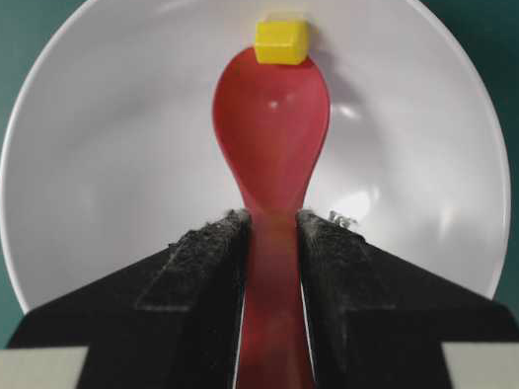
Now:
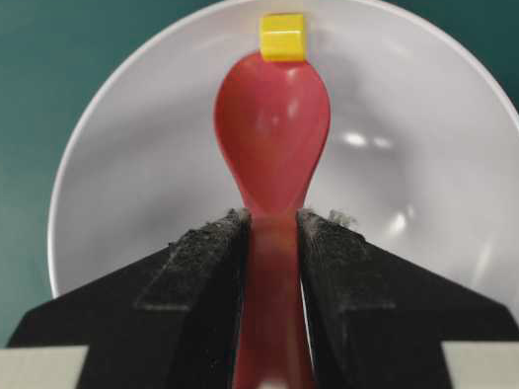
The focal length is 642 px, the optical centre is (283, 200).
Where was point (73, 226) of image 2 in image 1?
[30, 206]
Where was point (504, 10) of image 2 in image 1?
out of view
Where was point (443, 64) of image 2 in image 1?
[405, 21]
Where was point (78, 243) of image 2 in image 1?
[37, 222]
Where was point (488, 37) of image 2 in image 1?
out of view
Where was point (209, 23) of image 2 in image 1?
out of view
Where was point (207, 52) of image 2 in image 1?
[151, 8]
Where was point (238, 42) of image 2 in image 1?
out of view
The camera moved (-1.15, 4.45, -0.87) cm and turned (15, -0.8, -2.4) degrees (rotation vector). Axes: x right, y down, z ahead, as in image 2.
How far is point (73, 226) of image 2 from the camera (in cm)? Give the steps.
Same point in image 1: (30, 206)
Lens distortion: small
With the camera's turn undone = (30, 206) rotated by (-15, 0.8, 2.4) degrees = (28, 367)
Disparity in y = 367 - 226 = 141 px
Pixels from centre = 367 - 200 = 167 px
Depth = (focal length × move down - pixels from centre × move ahead) / disparity = (642 × 4.45 - 167 × (-0.87)) / 141 = (2856.9 - (-145.29)) / 141 = 3002.19 / 141 = 21.3 cm
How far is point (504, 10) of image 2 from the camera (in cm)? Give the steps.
Same point in image 1: out of view, so can't triangulate
Depth by eye ≈ 27.4 cm
